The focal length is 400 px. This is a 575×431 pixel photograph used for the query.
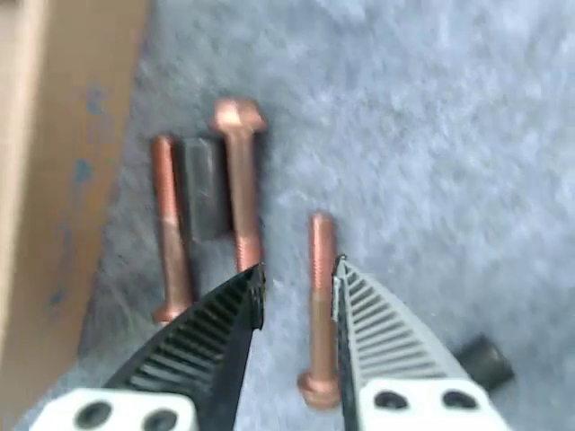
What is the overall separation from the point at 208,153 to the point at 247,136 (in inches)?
0.56

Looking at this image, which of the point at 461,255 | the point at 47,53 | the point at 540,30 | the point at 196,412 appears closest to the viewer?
the point at 196,412

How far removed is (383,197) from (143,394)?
0.10 metres

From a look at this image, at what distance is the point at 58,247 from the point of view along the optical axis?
0.13m

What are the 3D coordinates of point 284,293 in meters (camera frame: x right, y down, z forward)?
(-0.001, 0.031, 0.160)

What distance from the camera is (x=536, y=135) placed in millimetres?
137

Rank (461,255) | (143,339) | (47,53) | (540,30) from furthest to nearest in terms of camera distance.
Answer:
1. (143,339)
2. (461,255)
3. (540,30)
4. (47,53)

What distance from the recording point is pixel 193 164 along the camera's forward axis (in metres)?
0.14

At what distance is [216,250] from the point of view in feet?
0.52

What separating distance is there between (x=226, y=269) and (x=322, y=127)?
0.219 feet

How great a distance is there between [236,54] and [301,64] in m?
0.02

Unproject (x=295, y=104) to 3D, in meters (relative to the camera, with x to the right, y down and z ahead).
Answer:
(0.002, -0.039, 0.141)

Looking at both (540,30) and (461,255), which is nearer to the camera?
(540,30)

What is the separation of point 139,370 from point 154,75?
101 mm

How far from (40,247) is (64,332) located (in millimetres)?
52

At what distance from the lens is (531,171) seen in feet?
0.46

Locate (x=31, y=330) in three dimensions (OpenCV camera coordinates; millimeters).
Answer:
(-82, 37, 130)

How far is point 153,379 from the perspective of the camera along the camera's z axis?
83mm

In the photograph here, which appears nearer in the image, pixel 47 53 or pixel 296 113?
pixel 47 53

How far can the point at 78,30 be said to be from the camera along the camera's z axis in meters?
0.11

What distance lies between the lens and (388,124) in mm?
140

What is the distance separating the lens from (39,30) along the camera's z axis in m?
0.09
